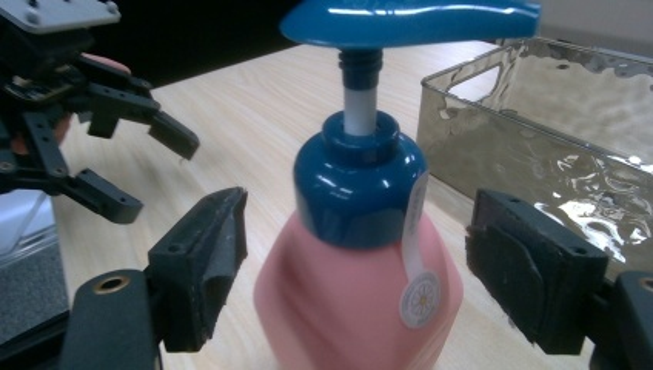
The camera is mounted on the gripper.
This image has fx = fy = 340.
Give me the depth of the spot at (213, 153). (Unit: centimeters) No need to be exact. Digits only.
33
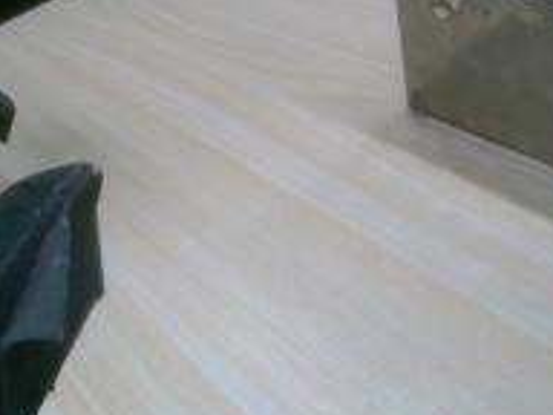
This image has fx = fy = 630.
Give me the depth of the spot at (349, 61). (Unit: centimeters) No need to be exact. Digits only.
35
